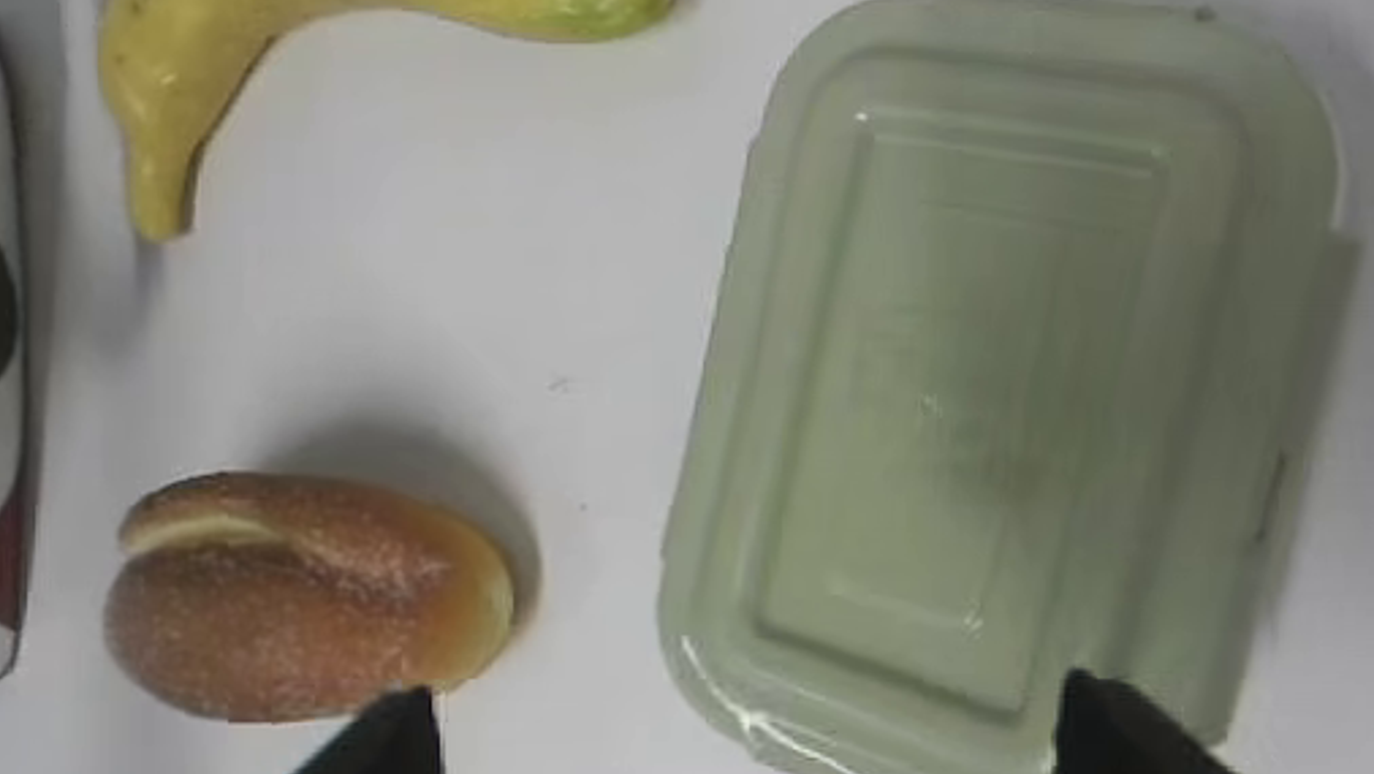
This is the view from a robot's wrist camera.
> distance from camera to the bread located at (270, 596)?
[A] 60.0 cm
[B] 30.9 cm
B
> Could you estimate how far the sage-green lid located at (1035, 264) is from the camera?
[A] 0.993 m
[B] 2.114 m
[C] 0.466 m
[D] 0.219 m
D
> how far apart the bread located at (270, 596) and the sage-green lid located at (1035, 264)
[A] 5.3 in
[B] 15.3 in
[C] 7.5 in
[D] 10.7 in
C
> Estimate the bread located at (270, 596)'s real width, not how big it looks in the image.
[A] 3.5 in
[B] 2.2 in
B
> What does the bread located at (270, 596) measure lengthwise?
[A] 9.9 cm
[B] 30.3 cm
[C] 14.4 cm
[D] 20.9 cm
A
